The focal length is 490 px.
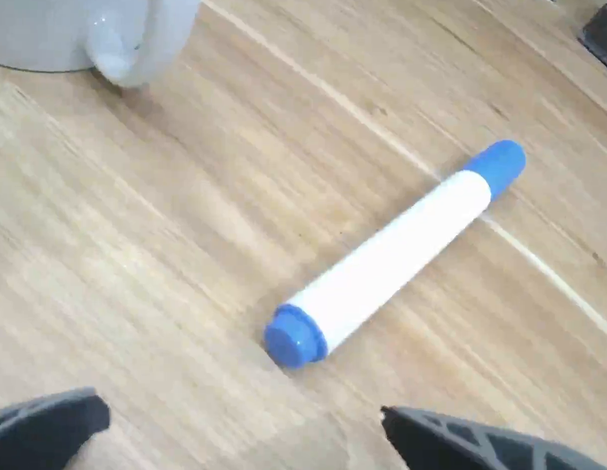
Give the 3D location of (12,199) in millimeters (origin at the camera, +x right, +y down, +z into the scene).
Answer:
(-81, -11, 127)

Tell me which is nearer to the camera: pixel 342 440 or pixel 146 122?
pixel 342 440

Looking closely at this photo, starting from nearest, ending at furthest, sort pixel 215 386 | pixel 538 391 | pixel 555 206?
pixel 215 386
pixel 538 391
pixel 555 206

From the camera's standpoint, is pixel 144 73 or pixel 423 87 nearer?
pixel 144 73

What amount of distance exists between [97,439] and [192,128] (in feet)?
0.35

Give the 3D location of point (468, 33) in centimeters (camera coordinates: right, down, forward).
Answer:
(9.2, -11.2, 27.7)

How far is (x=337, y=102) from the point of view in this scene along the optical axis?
20.1cm

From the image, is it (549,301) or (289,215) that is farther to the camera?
(549,301)

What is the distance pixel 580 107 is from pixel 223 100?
0.700 feet

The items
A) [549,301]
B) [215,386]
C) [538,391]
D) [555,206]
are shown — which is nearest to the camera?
[215,386]

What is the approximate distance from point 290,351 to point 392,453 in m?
0.04

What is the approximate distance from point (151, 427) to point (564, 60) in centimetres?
32.4

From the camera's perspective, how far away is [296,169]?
0.17 m

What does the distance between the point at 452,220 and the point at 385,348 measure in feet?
0.16

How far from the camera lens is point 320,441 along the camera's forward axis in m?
0.12

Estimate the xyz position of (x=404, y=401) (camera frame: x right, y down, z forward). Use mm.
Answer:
(30, 47, 138)

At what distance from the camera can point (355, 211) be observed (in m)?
0.17

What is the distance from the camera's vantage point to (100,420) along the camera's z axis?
103 mm

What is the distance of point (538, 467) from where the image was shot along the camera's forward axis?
76 mm

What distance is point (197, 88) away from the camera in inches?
6.96

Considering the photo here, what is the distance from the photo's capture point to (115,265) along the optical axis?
128 millimetres

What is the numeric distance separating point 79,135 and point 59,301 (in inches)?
2.30

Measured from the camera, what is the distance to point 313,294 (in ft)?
0.42
